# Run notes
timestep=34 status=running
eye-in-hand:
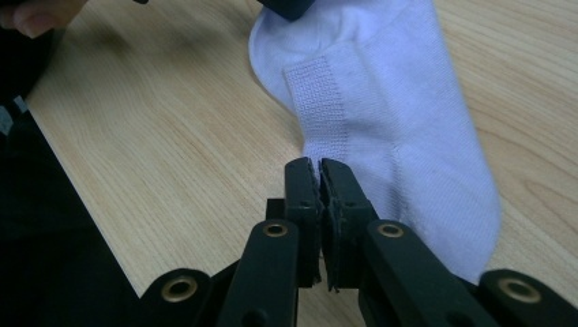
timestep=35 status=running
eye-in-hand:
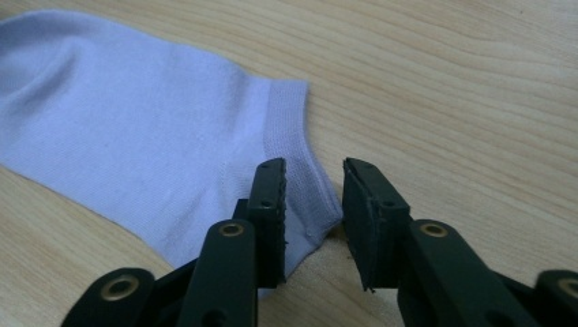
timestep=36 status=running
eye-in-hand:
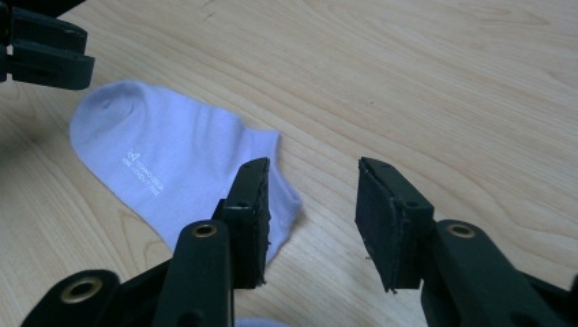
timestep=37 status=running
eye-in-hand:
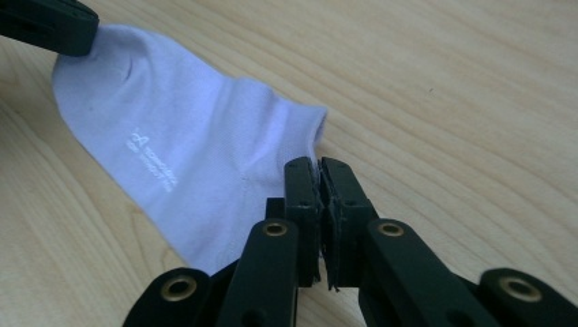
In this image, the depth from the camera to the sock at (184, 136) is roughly 150 mm.
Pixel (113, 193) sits 151 mm from the camera.
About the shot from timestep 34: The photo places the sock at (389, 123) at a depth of 98 mm.
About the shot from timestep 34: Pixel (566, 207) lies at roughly 102 mm from the camera.
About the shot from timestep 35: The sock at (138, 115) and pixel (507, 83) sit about 167 mm from each other.
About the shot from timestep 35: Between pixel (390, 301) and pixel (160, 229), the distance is 88 mm.
